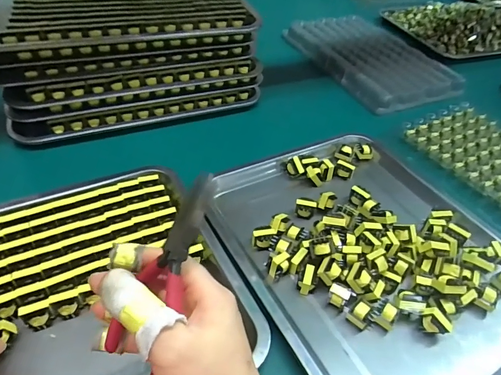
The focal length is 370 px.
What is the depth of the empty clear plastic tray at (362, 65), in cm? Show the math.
Edge pixels: (283, 32), (463, 88)
Physical size ≈ 40.0 cm
Size in the image = √((463 - 283)² + (88 - 32)²) = 189 px
Depth = focal length × physical size / size in the image = 370 × 40.0 / 189 = 78.3 cm
